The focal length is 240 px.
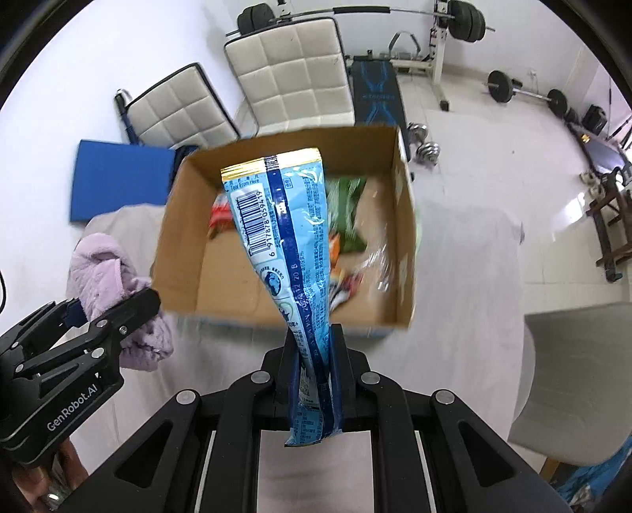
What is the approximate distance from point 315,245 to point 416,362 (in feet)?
0.928

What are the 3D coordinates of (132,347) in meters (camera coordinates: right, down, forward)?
(-0.130, 0.056, 0.132)

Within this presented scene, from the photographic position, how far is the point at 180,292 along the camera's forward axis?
1.122 ft

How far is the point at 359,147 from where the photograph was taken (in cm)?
30.6

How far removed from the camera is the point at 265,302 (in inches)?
13.97

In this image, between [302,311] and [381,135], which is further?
[381,135]

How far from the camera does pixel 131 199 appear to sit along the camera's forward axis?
661mm

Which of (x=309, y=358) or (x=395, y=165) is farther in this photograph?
(x=395, y=165)

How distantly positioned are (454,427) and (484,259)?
1.114 ft

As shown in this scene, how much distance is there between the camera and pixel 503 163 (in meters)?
1.023

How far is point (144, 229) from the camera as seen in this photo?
0.454 metres

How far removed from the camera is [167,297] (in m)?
0.314

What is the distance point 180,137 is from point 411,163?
3.665 feet

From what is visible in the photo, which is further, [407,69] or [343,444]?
[407,69]

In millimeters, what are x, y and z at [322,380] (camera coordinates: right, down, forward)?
(4, 50, 102)

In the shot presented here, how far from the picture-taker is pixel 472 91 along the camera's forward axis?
3.919ft

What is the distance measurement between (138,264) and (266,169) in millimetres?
508
